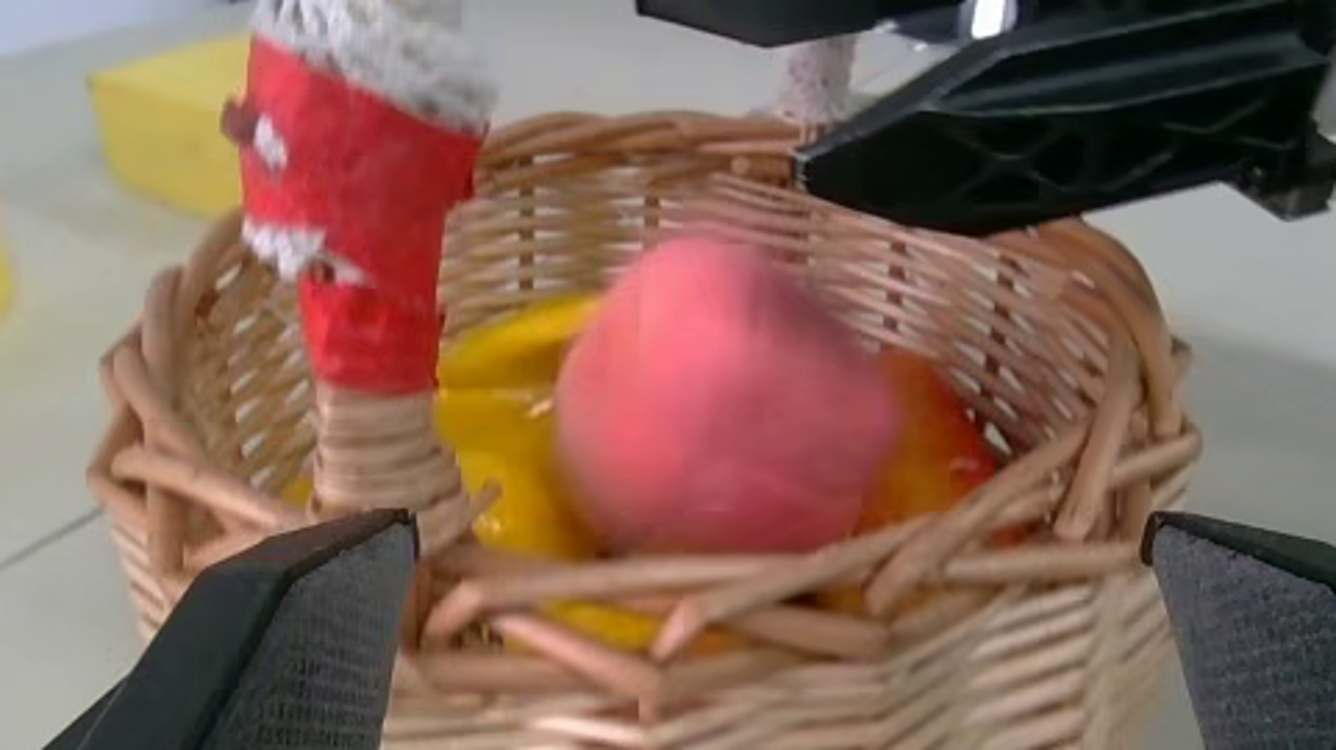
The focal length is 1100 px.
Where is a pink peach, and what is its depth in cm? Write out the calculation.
Pixel: (717, 398)
Edges: (554, 393), (892, 393)
Apparent size = 892 - 554 = 338 px
Actual size ≈ 6.9 cm
Distance = focal length × actual size / apparent size = 1100 × 6.9 / 338 = 22.5 cm
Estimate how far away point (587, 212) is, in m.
0.308
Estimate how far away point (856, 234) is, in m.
0.286
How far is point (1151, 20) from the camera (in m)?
0.140
